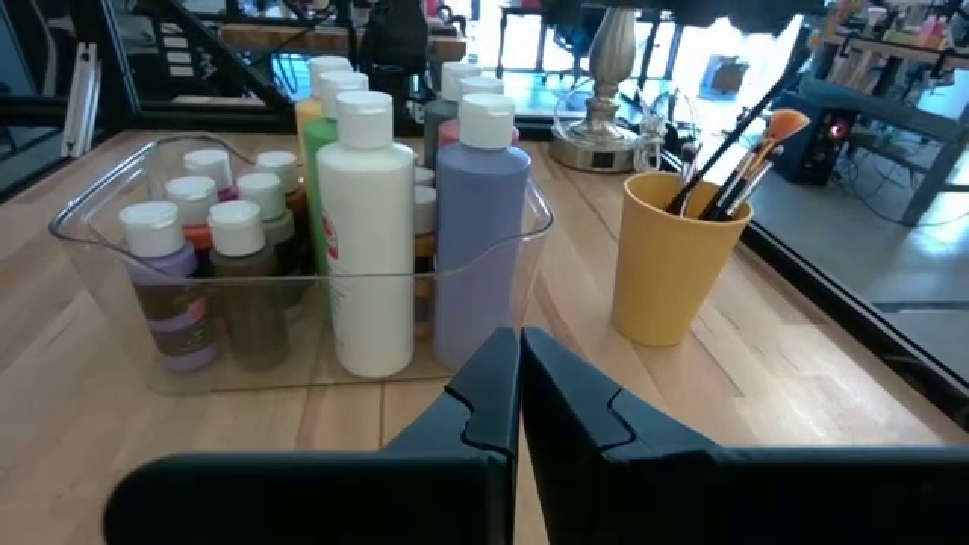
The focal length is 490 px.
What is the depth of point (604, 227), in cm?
51.1
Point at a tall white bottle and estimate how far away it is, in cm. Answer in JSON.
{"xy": [365, 164], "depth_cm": 22.9}
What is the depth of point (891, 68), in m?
3.063
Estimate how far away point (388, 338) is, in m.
0.281
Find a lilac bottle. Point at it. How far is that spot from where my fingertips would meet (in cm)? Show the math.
Where the fingertips would meet: at (530, 350), depth ≈ 10.9 cm
Lilac bottle: at (482, 167), depth ≈ 24.2 cm
Forward = object depth − fingertip depth = 24.2 − 10.9 = 13.3 cm
Right of the fingertips ≈ -1.1 cm
Down from the fingertips ≈ -6.8 cm
Distance = √(forward² + right² + down²) = √(13.3² + (-1.1)² + (-6.8)²) = 15.0 cm
